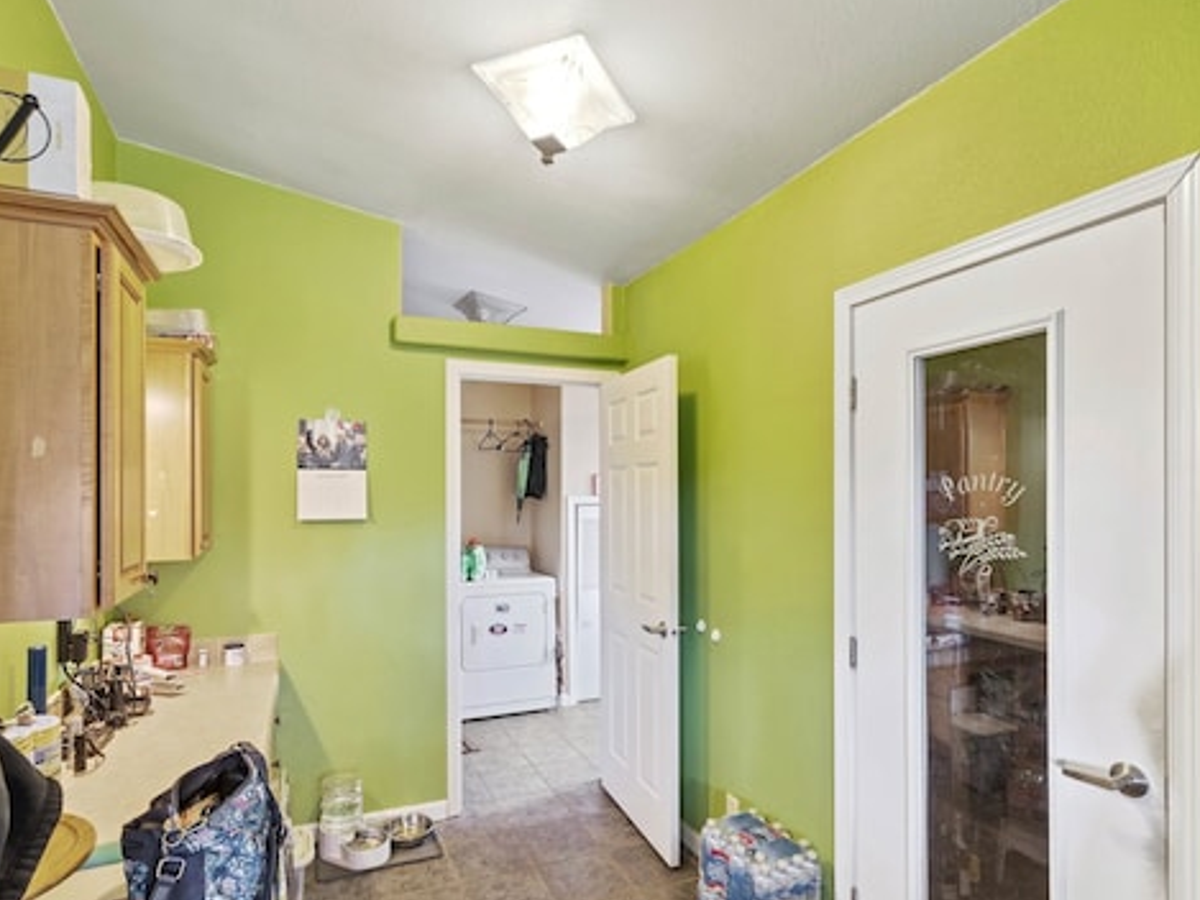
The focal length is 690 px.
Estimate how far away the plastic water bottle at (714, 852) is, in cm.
220.7
